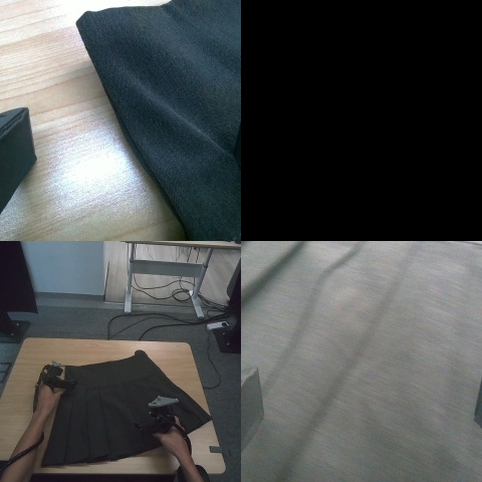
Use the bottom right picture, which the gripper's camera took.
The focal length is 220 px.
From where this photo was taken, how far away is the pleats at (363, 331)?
approximately 6.6 in

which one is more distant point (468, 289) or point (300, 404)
point (468, 289)

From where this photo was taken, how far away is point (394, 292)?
approximately 7.4 in

